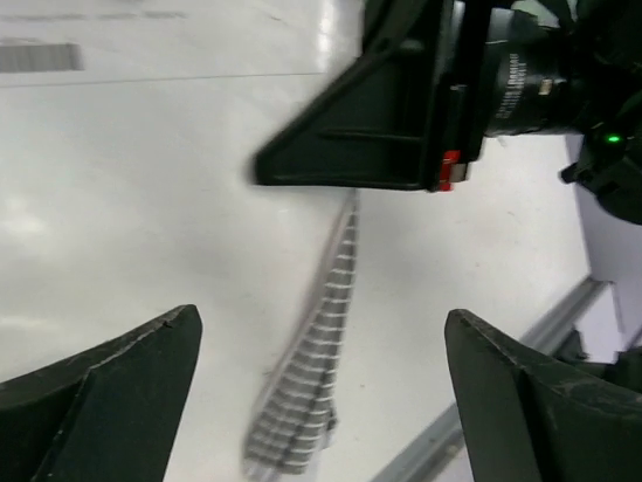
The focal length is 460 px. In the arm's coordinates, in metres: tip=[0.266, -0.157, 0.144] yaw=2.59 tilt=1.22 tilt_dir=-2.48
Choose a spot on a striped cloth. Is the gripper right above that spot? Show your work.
Striped cloth: pixel (304, 380)
Going straight down, the gripper lands at: (159, 331)
Error right in the image ≈ 0.077 m
Error up in the image ≈ -0.028 m
Image right, in the arm's axes = (cos(yaw), sin(yaw)) = (cos(2.59), sin(2.59)) = (-0.852, 0.524)
Image up, in the arm's axes = (-sin(yaw), cos(yaw)) = (-0.524, -0.852)
Move = error right · image right + error up · image up = 0.077 · (-0.852, 0.524) + (-0.028) · (-0.524, -0.852) = (-0.051, 0.064) m
New position = tip + move = (0.266, -0.157) + (-0.051, 0.064) = (0.215, -0.093) m
Length of the move = √((-0.051)² + 0.064²) = 0.082 m
Lined up (within 0.02 m)? 0.082 ≥ 0.02, so no
